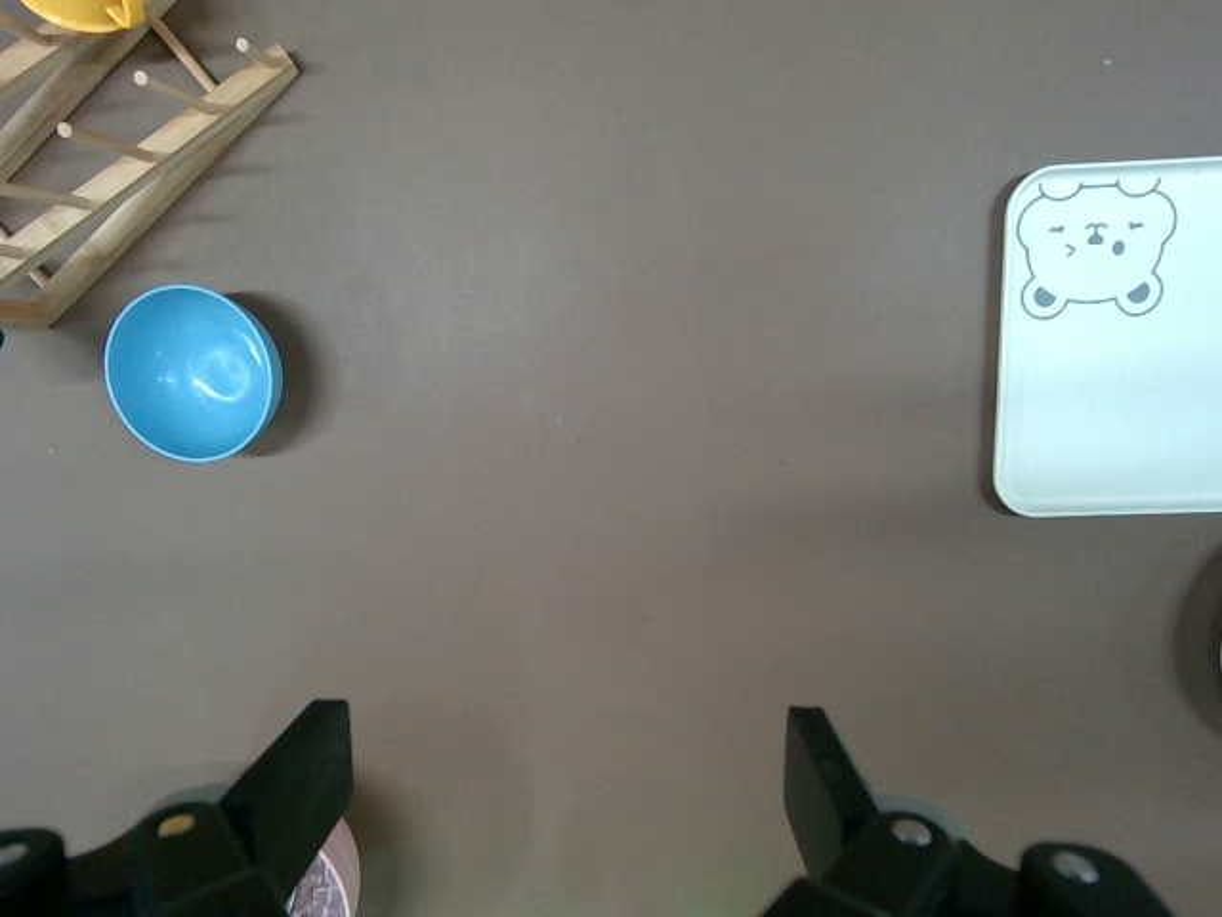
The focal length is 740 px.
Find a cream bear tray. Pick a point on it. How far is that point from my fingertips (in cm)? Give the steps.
Where the fingertips would meet: pixel (570, 746), depth ≈ 16.4 cm
Cream bear tray: pixel (1110, 367), depth ≈ 57.1 cm
Forward = object depth − fingertip depth = 57.1 − 16.4 = 40.7 cm
Right of the fingertips ≈ 39.4 cm
Down from the fingertips ≈ -13.9 cm
Straight-line distance = √(forward² + right² + down²) = √(40.7² + 39.4² + (-13.9)²) = 58.3 cm
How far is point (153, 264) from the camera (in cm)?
60.4
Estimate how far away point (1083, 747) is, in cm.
62.5
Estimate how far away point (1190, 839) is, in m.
0.633
